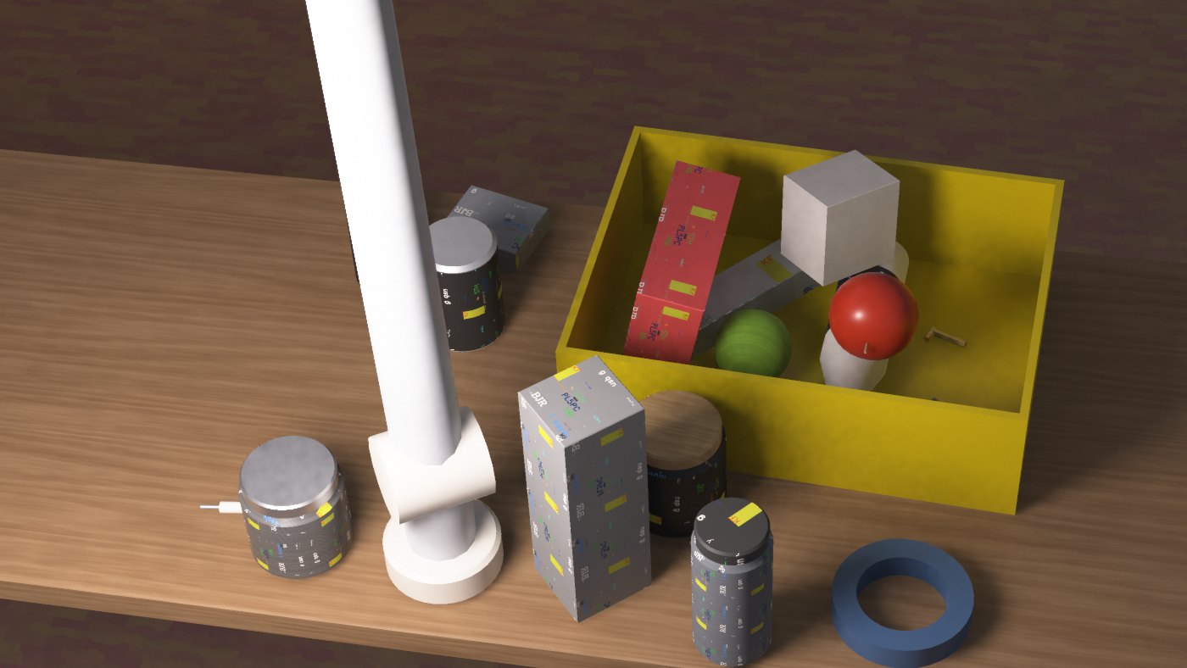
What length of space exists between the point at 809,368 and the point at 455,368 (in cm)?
32.4

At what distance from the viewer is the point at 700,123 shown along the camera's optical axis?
3.640m

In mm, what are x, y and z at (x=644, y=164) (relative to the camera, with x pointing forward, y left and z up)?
(2202, -49, 161)

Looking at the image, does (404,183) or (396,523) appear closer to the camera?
(404,183)

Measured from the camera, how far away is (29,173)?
235.2 cm

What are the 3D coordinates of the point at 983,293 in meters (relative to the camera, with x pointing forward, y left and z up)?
(2.170, -0.364, 0.038)

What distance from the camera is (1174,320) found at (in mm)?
2140

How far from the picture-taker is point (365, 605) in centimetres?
194.8

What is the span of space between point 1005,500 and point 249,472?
639 mm

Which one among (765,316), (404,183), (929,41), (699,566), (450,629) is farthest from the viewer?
(929,41)

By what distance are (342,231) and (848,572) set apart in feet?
2.129

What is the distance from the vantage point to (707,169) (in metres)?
2.099

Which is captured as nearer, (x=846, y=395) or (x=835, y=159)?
(x=846, y=395)

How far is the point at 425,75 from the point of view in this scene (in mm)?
3752

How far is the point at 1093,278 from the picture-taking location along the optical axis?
85.93 inches

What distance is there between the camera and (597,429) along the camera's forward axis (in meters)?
1.779

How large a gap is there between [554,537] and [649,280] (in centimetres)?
26.0
